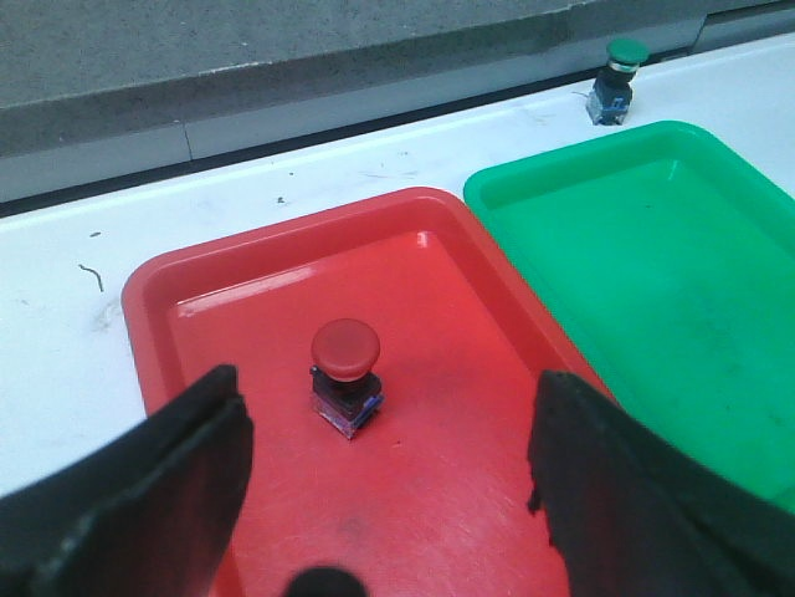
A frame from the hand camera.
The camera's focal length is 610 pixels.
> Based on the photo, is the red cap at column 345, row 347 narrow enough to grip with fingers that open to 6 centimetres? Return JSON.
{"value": true}
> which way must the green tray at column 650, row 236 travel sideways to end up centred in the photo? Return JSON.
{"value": "left"}
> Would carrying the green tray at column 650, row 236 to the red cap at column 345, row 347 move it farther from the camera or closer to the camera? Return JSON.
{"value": "closer"}
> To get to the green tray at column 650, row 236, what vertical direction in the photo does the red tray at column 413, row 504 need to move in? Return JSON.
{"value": "up"}
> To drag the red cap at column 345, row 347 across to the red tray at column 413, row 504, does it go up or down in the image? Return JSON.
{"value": "down"}
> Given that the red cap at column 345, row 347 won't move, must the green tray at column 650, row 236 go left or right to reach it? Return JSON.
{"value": "left"}
